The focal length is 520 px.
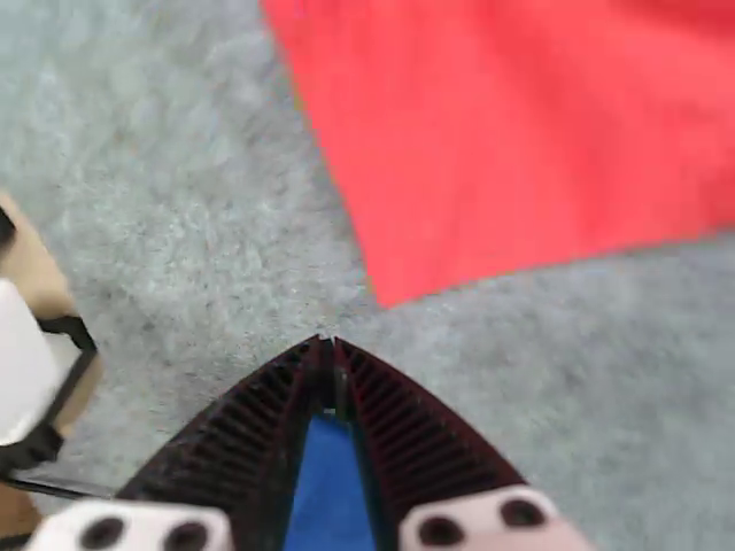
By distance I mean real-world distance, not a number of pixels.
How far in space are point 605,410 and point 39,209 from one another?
0.753ft

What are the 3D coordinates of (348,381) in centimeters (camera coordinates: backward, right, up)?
(-11.4, -0.3, -2.5)

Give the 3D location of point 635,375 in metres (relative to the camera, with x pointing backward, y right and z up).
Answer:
(-0.205, 0.107, -0.042)

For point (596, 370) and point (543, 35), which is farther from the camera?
point (596, 370)

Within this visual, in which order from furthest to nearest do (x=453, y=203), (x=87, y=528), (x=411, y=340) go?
1. (x=411, y=340)
2. (x=453, y=203)
3. (x=87, y=528)

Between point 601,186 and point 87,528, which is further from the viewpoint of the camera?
point 601,186

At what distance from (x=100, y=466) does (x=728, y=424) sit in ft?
0.90

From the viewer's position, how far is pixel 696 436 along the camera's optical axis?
0.712ft

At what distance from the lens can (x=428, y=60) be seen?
0.15 meters

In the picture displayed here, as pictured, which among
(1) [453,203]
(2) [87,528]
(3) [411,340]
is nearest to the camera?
(2) [87,528]

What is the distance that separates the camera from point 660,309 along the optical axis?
0.623 feet

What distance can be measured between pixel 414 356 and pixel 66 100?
0.15 m

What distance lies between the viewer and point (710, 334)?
194 mm

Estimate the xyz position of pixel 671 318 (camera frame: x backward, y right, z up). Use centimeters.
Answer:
(-19.1, 11.3, -1.8)

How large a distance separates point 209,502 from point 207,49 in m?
0.13

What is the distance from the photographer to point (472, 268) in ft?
0.61

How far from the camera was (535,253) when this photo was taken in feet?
0.59

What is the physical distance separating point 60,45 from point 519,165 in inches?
5.81

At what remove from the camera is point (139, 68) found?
0.16 m

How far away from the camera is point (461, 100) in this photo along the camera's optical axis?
0.16m

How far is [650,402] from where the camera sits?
0.21 m

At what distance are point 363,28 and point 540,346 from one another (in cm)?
13.0

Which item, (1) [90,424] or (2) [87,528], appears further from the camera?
(1) [90,424]
